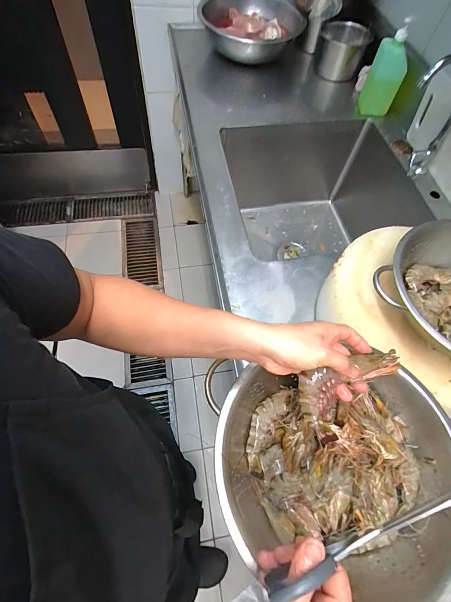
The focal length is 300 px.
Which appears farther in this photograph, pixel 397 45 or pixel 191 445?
pixel 191 445

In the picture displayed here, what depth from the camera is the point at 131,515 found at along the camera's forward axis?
0.24 m

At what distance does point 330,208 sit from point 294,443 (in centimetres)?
104.5

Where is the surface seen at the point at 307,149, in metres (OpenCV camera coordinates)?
(0.285, -0.528, 1.061)

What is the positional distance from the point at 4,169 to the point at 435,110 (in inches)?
74.43

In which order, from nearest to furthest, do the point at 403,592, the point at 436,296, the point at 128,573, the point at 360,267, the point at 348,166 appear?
1. the point at 128,573
2. the point at 403,592
3. the point at 436,296
4. the point at 360,267
5. the point at 348,166

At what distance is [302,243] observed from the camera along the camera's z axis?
117.7cm

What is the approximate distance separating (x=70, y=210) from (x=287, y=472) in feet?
6.05

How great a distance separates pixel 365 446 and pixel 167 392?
104.7 cm

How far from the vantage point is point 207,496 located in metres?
1.20

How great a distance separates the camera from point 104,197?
1853 millimetres

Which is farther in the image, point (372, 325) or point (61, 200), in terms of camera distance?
point (61, 200)

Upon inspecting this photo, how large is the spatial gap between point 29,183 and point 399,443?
201.5 cm

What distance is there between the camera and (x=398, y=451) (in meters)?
0.44

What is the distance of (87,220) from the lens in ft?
5.79

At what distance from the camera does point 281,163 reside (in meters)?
1.10

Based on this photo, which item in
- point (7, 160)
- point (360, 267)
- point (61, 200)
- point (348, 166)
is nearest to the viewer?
point (360, 267)

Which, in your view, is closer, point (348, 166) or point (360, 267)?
point (360, 267)

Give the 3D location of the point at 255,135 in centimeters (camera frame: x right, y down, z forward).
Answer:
(9.7, -53.4, 98.4)

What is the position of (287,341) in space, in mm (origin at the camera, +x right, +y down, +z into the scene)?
(70, 46, 344)

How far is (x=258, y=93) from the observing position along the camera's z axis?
3.312 feet

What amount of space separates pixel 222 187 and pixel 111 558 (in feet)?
2.50

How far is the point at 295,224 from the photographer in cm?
121.0
